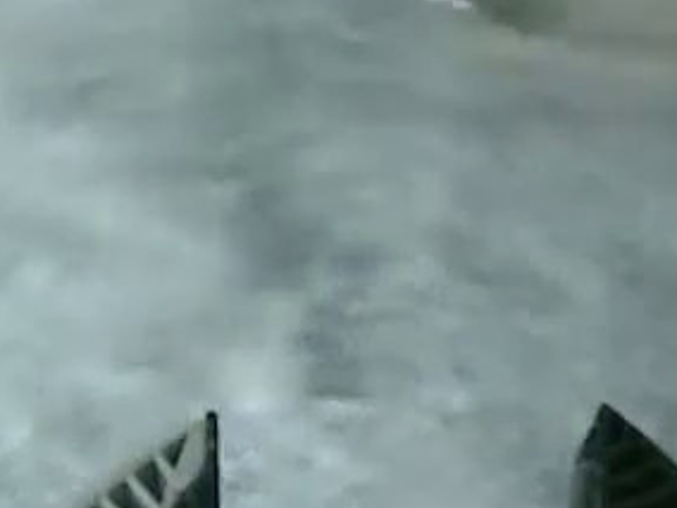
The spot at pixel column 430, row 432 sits 17.1 centimetres from the camera.
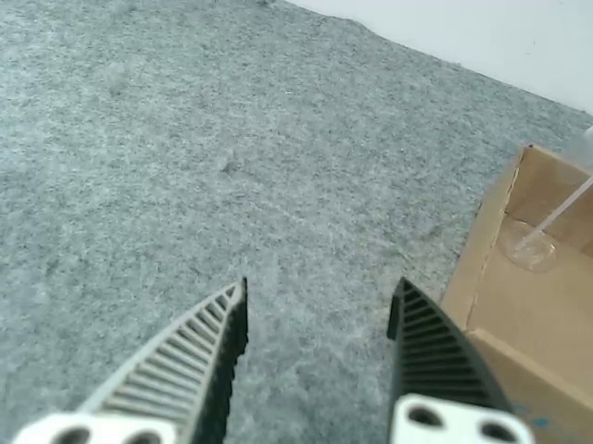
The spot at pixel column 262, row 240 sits 26.7 centimetres from the camera.
